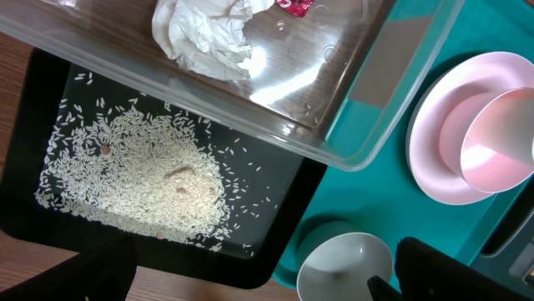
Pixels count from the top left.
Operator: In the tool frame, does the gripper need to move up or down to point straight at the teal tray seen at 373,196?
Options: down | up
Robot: down
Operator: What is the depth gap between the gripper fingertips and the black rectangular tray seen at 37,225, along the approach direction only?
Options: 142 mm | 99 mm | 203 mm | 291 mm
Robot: 142 mm
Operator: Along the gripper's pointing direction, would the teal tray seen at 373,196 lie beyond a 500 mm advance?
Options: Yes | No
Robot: No
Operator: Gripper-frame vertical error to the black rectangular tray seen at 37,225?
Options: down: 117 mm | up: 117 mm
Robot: down: 117 mm
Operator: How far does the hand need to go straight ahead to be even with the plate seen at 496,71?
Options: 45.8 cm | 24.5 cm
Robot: 24.5 cm
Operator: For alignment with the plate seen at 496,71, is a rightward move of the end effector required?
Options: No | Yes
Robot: Yes
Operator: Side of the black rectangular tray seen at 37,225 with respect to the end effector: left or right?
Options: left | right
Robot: left
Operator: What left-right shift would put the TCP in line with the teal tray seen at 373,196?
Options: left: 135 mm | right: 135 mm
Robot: right: 135 mm
